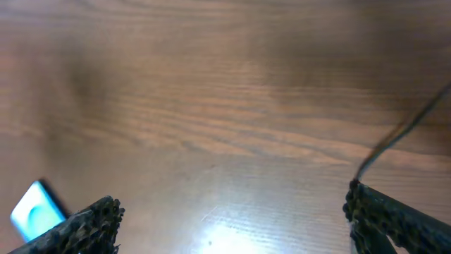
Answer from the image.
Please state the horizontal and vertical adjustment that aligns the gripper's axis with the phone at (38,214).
It's 28.5cm to the left and 19.6cm down.
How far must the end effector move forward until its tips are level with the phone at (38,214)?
The phone at (38,214): 18.6cm.
